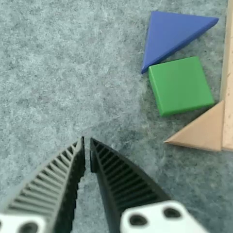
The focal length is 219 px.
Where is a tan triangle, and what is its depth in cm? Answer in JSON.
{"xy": [203, 133], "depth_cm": 13.9}
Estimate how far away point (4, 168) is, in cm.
14.9
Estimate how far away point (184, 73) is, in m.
0.148
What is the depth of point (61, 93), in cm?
16.0
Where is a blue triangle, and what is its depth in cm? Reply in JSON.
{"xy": [173, 31], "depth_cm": 15.5}
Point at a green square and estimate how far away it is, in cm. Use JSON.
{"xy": [180, 85], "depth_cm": 14.6}
